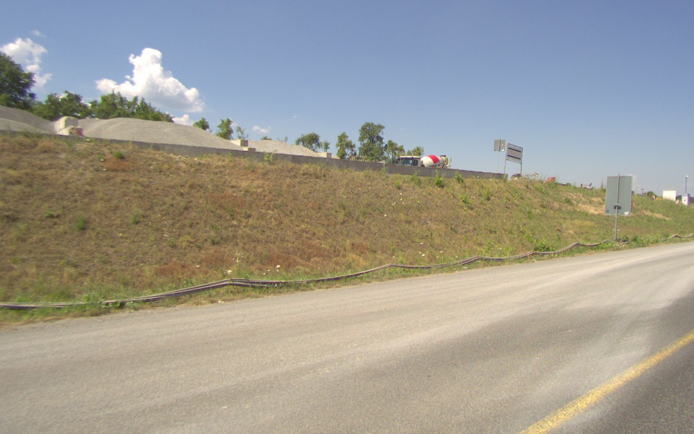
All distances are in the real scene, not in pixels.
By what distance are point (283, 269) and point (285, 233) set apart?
223cm

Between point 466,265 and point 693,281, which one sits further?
point 466,265

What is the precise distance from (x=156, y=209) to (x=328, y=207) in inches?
227

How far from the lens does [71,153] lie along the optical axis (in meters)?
12.9

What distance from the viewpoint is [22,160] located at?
11971 mm

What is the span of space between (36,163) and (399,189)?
1300cm

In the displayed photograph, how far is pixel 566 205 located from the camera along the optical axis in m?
27.6

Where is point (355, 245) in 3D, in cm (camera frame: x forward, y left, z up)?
(1419, -27, -89)

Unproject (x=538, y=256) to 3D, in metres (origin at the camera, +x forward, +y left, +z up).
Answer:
(15.26, -6.79, -1.33)

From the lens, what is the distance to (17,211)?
10.4 meters

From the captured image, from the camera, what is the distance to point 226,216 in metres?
13.2

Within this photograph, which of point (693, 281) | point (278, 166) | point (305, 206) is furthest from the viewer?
point (278, 166)

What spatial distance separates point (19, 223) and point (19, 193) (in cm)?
124

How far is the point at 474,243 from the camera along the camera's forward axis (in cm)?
1786

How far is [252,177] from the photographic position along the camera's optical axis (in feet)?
51.1

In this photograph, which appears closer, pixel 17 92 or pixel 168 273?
pixel 168 273

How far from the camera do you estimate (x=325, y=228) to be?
14.6 metres

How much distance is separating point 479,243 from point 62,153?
14.6 metres

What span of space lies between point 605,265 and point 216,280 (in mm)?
10655

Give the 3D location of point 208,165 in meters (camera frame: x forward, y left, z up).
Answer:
(15.18, 4.64, 1.67)

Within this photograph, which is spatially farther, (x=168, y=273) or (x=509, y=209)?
(x=509, y=209)

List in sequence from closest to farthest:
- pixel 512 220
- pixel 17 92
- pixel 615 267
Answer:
pixel 615 267, pixel 512 220, pixel 17 92

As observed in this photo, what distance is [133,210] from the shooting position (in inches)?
464
